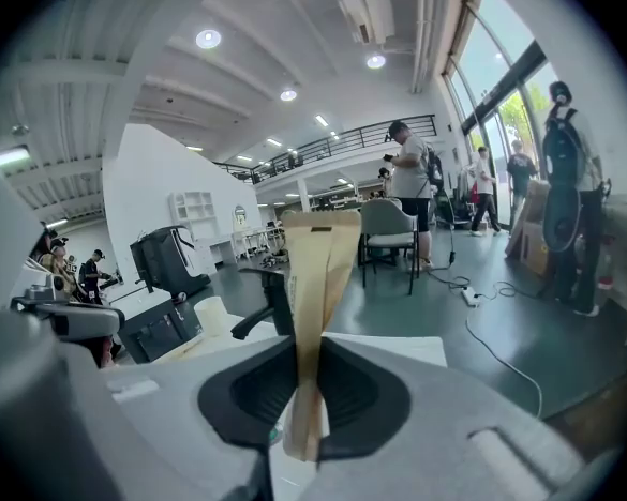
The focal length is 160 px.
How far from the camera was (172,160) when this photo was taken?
264.2cm

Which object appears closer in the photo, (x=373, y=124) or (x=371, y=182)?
(x=373, y=124)

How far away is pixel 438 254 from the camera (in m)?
1.90

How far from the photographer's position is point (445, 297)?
1048 mm

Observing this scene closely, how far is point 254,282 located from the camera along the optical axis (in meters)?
2.24

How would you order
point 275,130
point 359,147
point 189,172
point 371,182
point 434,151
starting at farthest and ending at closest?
point 371,182
point 275,130
point 359,147
point 189,172
point 434,151

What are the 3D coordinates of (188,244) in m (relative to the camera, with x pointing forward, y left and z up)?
(2.042, 1.861, 0.102)

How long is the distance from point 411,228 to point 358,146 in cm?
567.1

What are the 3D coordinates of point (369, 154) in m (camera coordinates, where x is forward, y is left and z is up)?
(5.001, -1.924, 3.322)

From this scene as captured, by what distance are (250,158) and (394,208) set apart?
9.54 metres

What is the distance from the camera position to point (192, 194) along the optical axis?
10.066 ft

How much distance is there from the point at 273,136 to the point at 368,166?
4680 mm

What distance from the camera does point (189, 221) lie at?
2.94 metres

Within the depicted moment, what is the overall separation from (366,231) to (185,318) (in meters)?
2.01

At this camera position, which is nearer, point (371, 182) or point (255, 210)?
point (255, 210)

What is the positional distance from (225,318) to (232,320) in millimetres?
29

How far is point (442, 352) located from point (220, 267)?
4.33 metres

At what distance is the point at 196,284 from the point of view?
6.855 ft

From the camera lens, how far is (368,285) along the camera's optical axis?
5.063 ft

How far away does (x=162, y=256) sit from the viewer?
1.66m

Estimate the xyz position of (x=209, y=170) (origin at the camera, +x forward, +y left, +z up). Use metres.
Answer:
(3.579, 2.713, 2.124)

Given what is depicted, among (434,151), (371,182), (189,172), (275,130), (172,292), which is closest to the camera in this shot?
(434,151)

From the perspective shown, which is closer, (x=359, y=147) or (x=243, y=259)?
(x=243, y=259)
